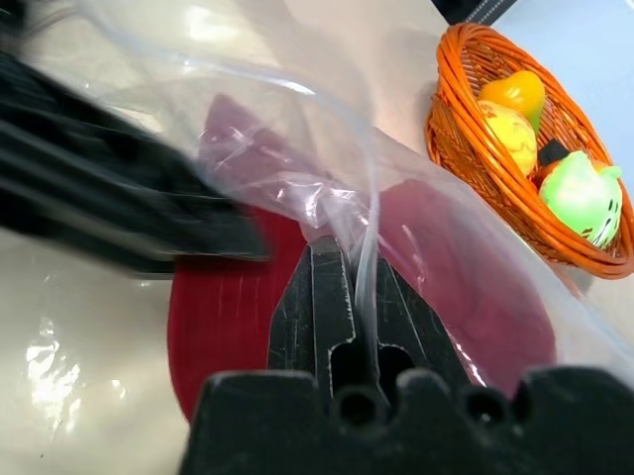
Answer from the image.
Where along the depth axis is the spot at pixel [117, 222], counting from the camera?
Around 86 millimetres.

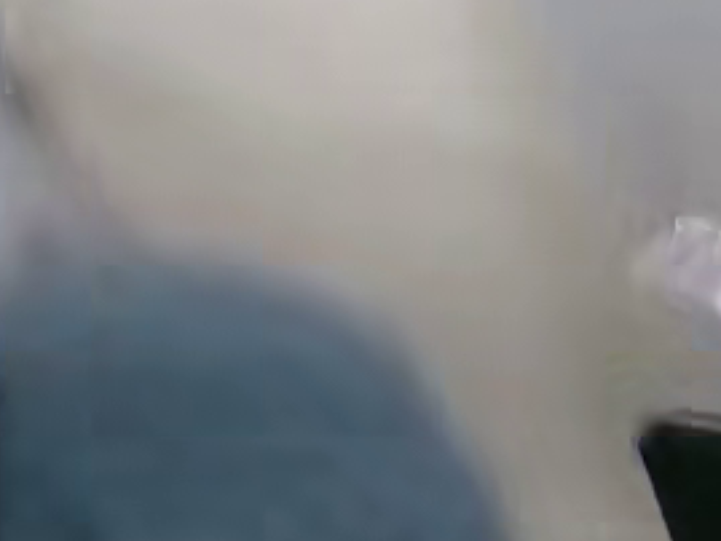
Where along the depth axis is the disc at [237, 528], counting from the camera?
Around 87 millimetres.

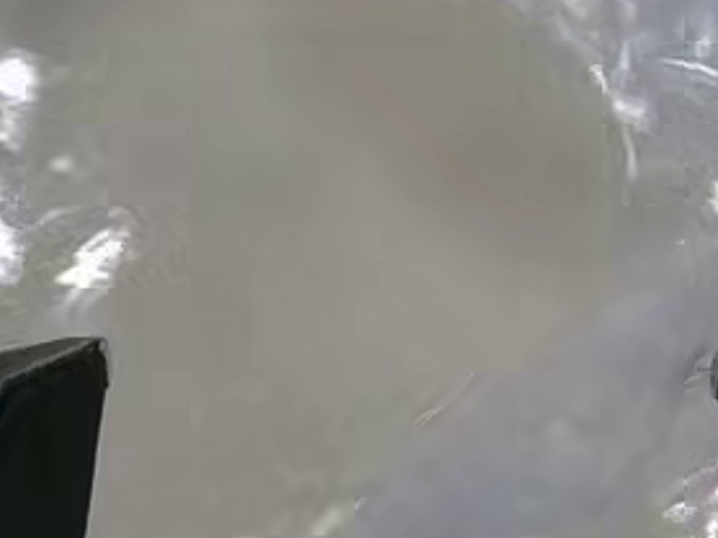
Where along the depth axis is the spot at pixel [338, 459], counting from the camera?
Around 179 millimetres.

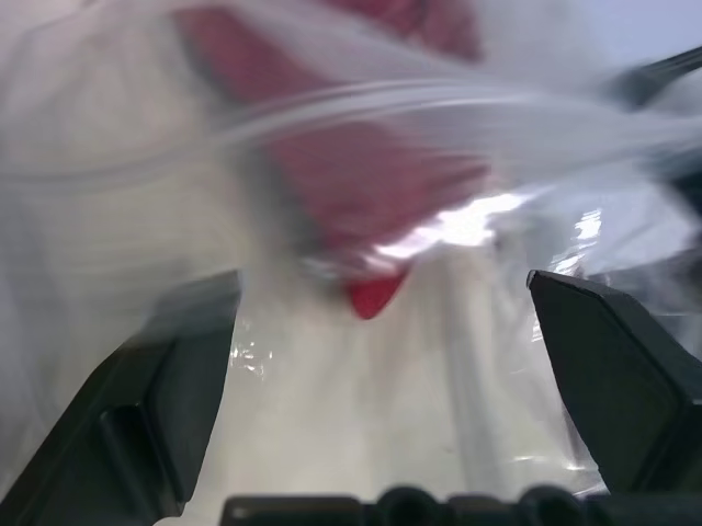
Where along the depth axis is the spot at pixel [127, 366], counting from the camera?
Around 66 millimetres.

